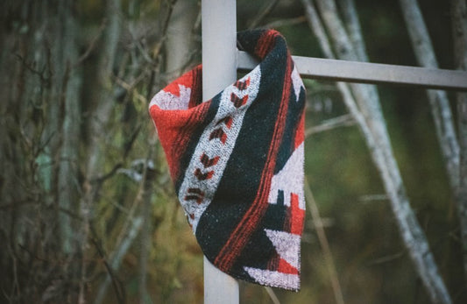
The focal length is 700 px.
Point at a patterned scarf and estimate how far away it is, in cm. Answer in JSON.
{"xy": [242, 163], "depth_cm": 117.6}
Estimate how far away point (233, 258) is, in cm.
117.6
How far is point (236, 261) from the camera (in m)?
1.179
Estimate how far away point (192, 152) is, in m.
1.186
